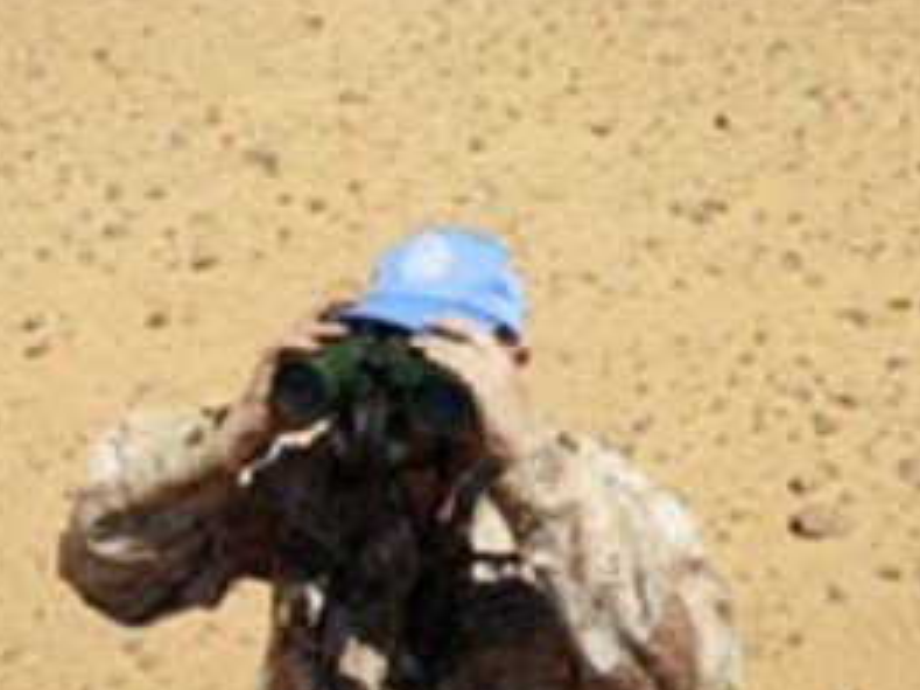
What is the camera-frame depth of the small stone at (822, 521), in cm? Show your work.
Edges: (787, 521), (851, 521)
True size parallel to the image plane: about 20.3 cm
Size in pixels = 851 - 787 = 64 px
Focal length: about 2130 px
Distance = focal length * true size / size in pixels = 2130 * 20.3 / 64 = 675.6 cm
